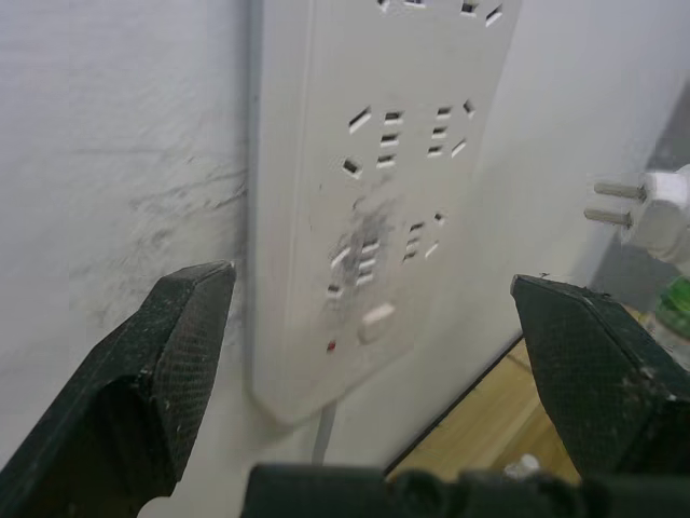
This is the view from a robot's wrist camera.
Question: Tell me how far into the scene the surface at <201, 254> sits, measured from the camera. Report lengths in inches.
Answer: 5.1 inches

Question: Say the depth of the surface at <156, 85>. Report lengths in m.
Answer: 0.101 meters

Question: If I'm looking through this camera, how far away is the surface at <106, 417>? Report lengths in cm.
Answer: 6.0 centimeters

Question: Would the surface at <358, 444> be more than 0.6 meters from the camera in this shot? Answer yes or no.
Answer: no

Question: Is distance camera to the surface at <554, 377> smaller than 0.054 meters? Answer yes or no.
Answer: no

